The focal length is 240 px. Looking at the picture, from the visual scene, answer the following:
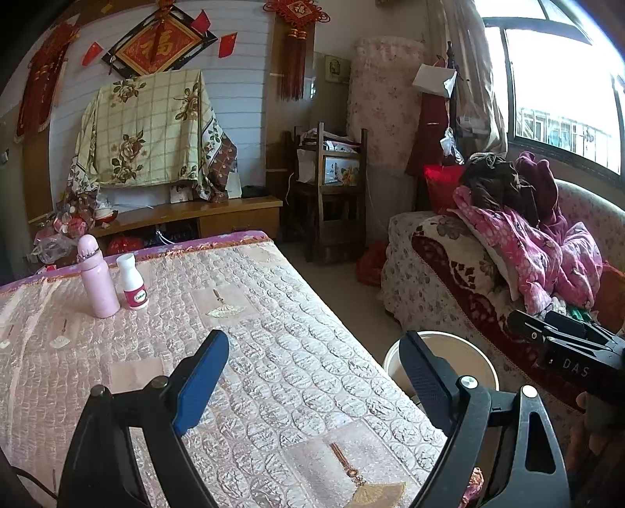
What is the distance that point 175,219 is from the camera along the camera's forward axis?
1.25 m

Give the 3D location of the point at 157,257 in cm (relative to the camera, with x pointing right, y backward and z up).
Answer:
(-45.7, -60.2, 3.1)

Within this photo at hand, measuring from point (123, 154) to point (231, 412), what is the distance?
1.63 m

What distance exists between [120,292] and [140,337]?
0.20 m

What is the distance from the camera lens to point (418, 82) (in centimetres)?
104.9

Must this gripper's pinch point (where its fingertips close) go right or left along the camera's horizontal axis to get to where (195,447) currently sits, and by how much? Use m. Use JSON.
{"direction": "left", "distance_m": 0.128}

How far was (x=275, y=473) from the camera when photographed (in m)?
0.17

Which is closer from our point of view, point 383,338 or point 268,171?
point 383,338

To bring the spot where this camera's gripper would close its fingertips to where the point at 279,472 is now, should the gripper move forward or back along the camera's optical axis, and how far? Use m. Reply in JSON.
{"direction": "forward", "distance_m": 0.046}

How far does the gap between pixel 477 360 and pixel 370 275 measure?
947mm

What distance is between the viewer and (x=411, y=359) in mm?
94

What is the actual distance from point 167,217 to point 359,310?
121.8 centimetres

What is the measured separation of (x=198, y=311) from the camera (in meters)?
0.41

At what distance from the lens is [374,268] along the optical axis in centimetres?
134.8

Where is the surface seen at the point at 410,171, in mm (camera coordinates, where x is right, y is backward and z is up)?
(691, -1485, 680)

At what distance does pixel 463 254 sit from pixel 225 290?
705 mm

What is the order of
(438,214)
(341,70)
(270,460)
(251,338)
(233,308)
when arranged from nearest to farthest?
(270,460), (251,338), (233,308), (438,214), (341,70)

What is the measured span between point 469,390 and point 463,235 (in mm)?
808

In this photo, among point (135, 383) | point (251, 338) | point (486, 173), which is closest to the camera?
point (135, 383)

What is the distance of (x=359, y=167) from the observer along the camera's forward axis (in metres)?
1.49

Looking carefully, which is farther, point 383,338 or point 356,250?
point 356,250

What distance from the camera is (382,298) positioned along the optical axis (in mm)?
1134

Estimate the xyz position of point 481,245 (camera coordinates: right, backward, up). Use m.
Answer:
(0.577, -0.666, 0.077)

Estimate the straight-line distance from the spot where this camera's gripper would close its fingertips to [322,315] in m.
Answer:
0.30

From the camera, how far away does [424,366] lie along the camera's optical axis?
0.08 meters

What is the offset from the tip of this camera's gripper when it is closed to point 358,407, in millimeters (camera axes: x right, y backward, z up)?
(57, -125, -135)

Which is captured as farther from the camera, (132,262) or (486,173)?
(486,173)
